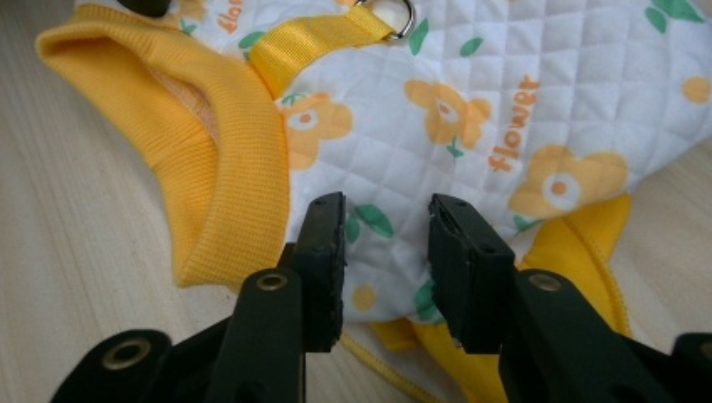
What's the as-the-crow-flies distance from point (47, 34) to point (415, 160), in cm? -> 11.3 cm.
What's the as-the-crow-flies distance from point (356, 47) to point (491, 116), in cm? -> 4.3 cm.
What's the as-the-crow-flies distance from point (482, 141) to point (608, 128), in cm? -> 4.2 cm.
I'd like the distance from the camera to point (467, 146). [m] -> 0.103 m.
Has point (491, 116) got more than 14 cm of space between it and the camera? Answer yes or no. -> No.
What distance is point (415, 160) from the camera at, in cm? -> 9.3 cm.
